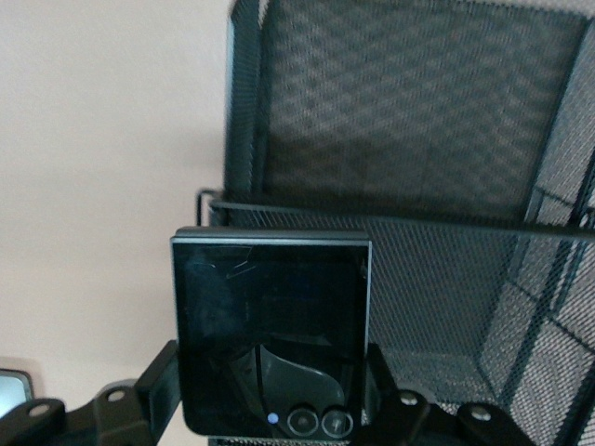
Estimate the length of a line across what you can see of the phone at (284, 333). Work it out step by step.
True span ≈ 7.0 cm
Edge pixels: (179, 331), (366, 336)
Apparent span = √((366 − 179)² + (336 − 331)²) = 187 px
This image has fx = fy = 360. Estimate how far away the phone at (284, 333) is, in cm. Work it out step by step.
Depth = focal length × true span ÷ apparent span = 360 × 7.0 ÷ 187 = 13.5 cm
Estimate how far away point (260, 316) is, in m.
0.13
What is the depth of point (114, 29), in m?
0.29
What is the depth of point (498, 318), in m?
0.34
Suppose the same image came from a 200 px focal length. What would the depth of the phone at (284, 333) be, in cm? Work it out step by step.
Depth = focal length × true span ÷ apparent span = 200 × 7.0 ÷ 187 = 7.5 cm
